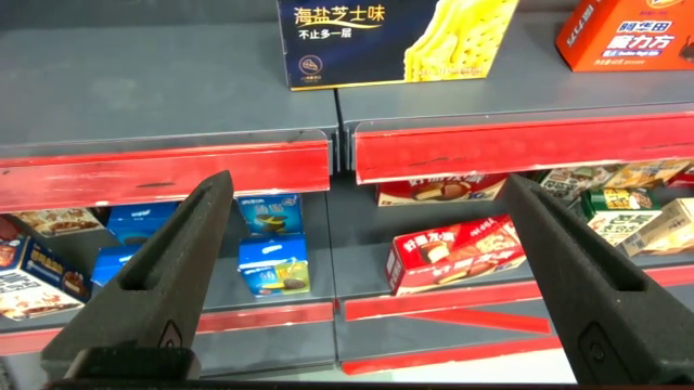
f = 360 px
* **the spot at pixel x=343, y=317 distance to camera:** 0.60 m
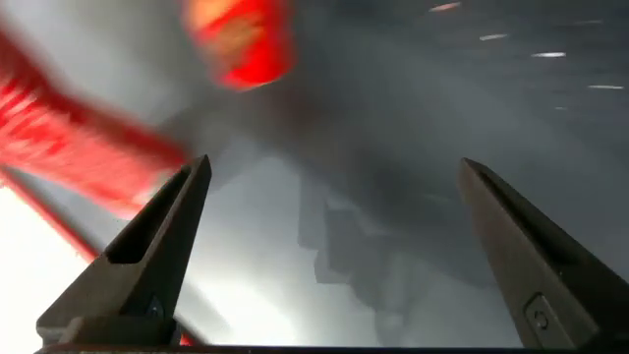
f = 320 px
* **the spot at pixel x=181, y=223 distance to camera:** 0.09 m
